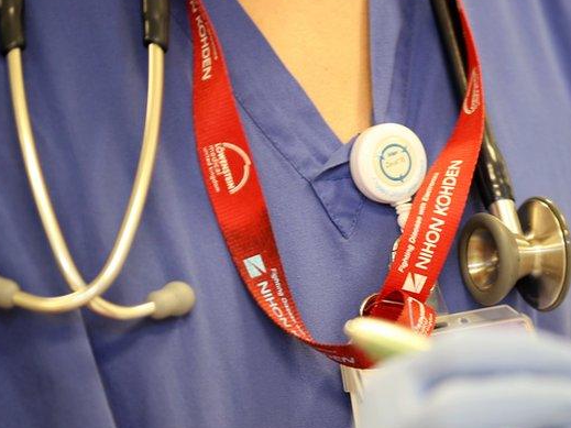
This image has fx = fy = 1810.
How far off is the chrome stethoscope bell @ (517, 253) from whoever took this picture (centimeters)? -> ~81.7 centimeters
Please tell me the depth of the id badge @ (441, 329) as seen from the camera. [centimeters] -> ~81.5 centimeters
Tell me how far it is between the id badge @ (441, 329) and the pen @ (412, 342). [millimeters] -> ~199 millimeters
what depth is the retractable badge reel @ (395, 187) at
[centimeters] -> ~85.1 centimeters
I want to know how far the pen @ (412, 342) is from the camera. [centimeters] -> ~61.7 centimeters
